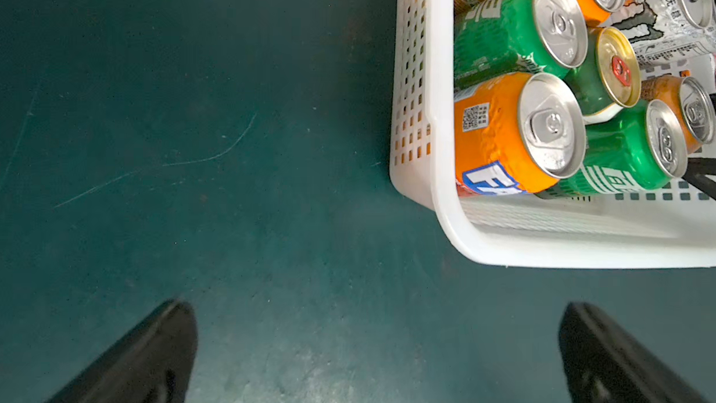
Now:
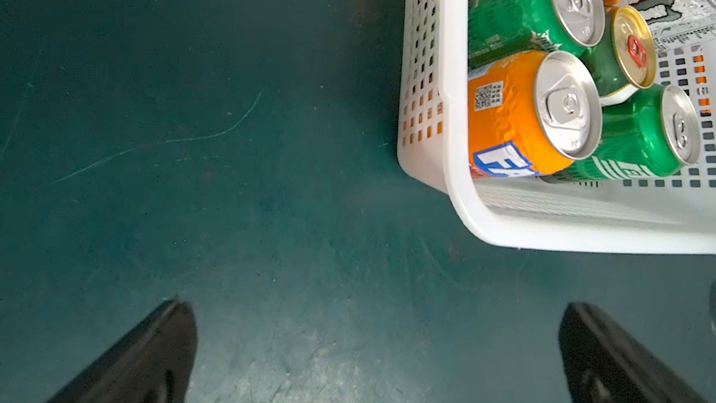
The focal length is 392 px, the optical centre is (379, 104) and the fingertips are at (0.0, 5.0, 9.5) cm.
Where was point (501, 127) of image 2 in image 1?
[488, 147]
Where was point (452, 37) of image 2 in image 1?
[438, 61]
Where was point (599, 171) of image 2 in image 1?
[589, 186]
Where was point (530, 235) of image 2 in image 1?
[518, 252]
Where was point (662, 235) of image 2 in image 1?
[651, 250]
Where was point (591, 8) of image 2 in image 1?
[574, 30]
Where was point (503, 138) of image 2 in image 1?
[489, 158]
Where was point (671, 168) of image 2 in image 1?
[659, 182]
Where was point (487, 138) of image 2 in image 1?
[474, 158]
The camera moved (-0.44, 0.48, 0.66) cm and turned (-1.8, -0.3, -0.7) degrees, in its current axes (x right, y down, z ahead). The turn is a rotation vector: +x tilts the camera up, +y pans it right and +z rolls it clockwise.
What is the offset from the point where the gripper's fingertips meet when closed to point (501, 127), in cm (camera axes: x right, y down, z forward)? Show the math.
Same point in image 1: (488, 147)
Lens distortion: small
With the camera's turn undone = (488, 147) rotated by (1.8, 0.3, 0.7) degrees = (489, 136)
Disparity in x = 489 - 501 = -12 px
Pixels from centre = 489 - 379 = 110 px
Depth = (focal length * move right - pixels from centre * move ahead) / disparity = (392 * (-0.44) - 110 * 0.66) / (-12) = (-172.48 - 72.6) / (-12) = -245.08 / (-12) = 20.4 cm
Right of the camera = (x - centre x) * depth / focal length = (501 - 379) * 20.4 / 392 = 6.3 cm
Down from the camera = (y - centre y) * depth / focal length = (127 - 104) * 20.4 / 392 = 1.2 cm
Offset = (right, down, depth) - fingertips = (6.3, 1.2, 20.4) - (0.0, 5.0, 9.5) = (6.3, -3.8, 10.9) cm
Between the fingers? no
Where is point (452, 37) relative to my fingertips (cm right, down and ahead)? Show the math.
Same point in image 1: (438, 61)
Lens distortion: small, but non-square pixels can throw off triangulation
Estimated depth ≈ 19.2 cm
Right of the camera ≈ 3.6 cm
Down from the camera ≈ -3.1 cm
Offset = (right, down, depth) - fingertips = (3.6, -3.1, 19.2) - (0.0, 5.0, 9.5) = (3.6, -8.1, 9.7) cm
Between the fingers? no
